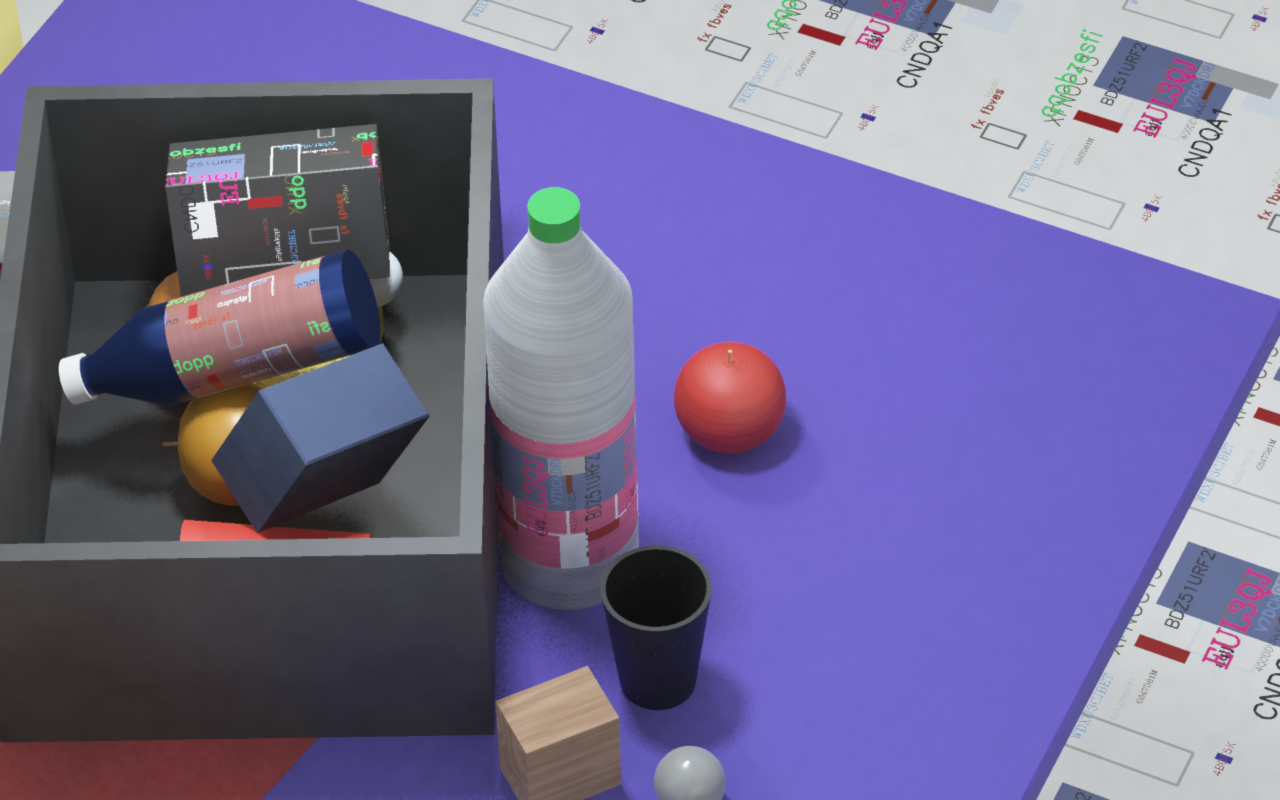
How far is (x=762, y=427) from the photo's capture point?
8.658ft

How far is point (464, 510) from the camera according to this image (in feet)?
7.936

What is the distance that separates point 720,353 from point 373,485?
237 millimetres

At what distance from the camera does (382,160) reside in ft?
8.865

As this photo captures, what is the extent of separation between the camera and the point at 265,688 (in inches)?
97.92

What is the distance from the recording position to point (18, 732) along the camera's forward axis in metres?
2.517

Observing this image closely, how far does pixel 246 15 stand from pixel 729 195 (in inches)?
15.37

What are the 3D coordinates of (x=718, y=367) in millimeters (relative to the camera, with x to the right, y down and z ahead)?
(50, -21, 2635)

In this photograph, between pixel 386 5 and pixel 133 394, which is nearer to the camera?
pixel 133 394

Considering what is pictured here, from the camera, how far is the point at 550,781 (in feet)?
8.074

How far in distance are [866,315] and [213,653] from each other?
0.539 m

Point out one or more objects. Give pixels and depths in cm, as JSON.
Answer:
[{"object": "cup", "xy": [656, 623], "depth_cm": 254.5}]

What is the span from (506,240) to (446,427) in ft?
0.580

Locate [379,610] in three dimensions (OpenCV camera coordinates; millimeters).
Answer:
(-153, 123, 2434)

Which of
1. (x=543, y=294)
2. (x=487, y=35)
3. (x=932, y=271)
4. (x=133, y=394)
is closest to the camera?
(x=543, y=294)

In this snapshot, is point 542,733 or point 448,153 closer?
point 542,733

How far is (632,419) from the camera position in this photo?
2.506m

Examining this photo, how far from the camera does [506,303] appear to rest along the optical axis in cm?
242.1
